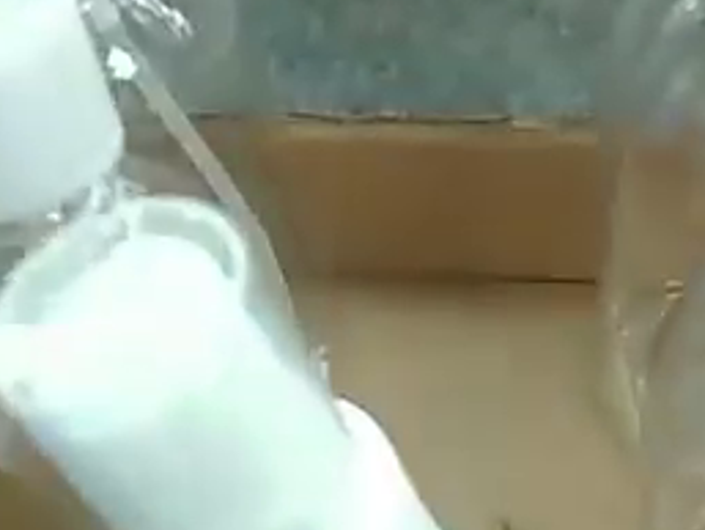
1. What is the depth value of the spot at (245,416)? (Unit: inches) Return JSON.
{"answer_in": 3.1}
2. Measure how far the spot at (517,358) and the spot at (347,383) are from each other. (Unit: inches) Return JSON.
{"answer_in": 1.3}
3. Looking at this photo, what's the depth of the spot at (347,383)? (Unit: inches) Return JSON.
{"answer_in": 9.2}
4. Can you measure the spot at (492,157) to the spot at (86,34)? (Unit: inches) Return JSON.
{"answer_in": 4.1}
5. Pick the farther one: the spot at (577,42) or the spot at (517,358). Return JSON.
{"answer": "spot at (577,42)"}
6. Please tell me the depth of the spot at (492,157) as seen from the camera. (Unit: inches) Return JSON.
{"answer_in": 8.5}
